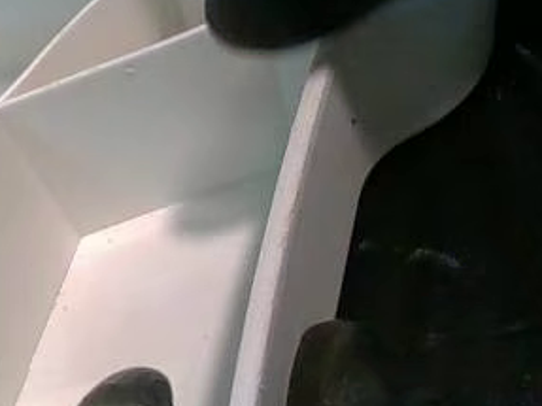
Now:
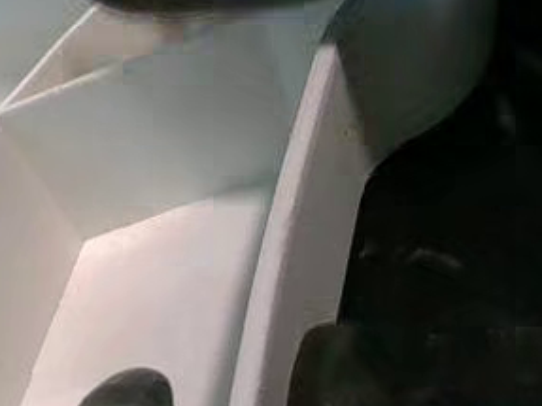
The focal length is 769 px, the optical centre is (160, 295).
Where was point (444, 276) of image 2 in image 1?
[444, 274]
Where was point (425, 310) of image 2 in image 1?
[425, 308]
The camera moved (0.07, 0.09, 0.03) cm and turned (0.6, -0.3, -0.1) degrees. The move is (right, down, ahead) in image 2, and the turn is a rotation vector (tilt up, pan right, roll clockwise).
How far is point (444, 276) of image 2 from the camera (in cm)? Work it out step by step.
Match in image 1: (444, 274)
Lens distortion: small
Corrected for the turn = (444, 274) rotated by (-0.6, 0.3, 0.1) degrees = (449, 283)
Disparity in y = 283 - 276 = 7 px, too small to triangulate
Depth ~ 11.2 cm
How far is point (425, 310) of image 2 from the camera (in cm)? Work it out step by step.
Match in image 1: (425, 308)
Lens distortion: small
Corrected for the turn = (425, 308) rotated by (-0.6, 0.3, 0.1) degrees = (430, 317)
Disparity in y = 317 - 310 = 7 px, too small to triangulate
Depth ~ 11.2 cm
